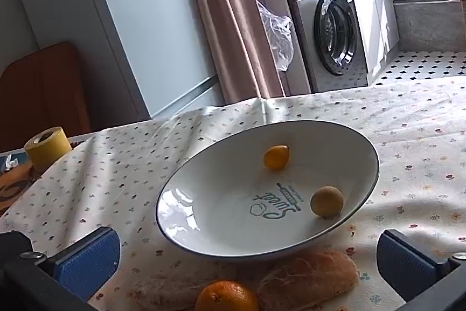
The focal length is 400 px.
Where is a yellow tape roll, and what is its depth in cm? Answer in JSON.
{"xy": [50, 145], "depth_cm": 63.1}
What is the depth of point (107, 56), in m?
1.142
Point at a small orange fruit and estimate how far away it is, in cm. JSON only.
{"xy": [275, 159], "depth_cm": 41.9}
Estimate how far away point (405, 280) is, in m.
0.109
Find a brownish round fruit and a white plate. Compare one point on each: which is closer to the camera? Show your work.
Brownish round fruit: at (326, 201), depth ≈ 32.8 cm
White plate: at (221, 206), depth ≈ 39.4 cm
Compare the depths: 32.8 < 39.4
Answer: brownish round fruit
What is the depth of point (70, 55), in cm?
117.8
